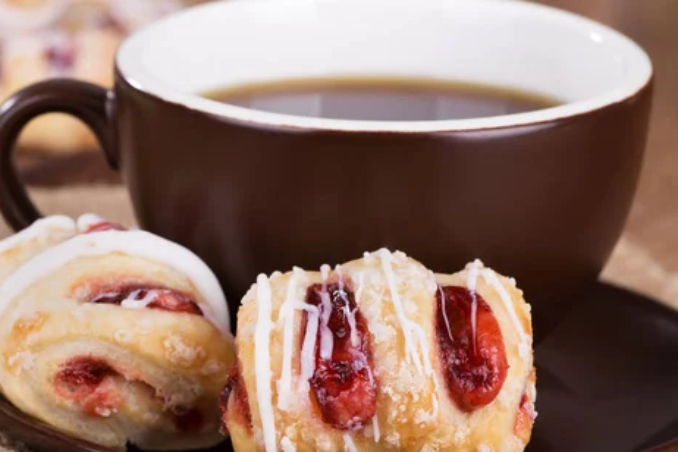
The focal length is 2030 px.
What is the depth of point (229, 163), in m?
0.413
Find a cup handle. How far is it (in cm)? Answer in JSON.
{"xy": [21, 116], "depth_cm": 46.0}
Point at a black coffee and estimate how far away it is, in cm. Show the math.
Location: (382, 99)
Opposite edges: (206, 96), (558, 101)
Size in the image = sqrt((558 - 206)**2 + (101 - 96)**2) = 352 px
True size ~ 8.2 cm
Distance from the camera = focal length * true size / size in the image = 2030 * 8.2 / 352 = 47.3 cm
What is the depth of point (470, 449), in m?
0.376
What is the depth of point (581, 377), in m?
0.436
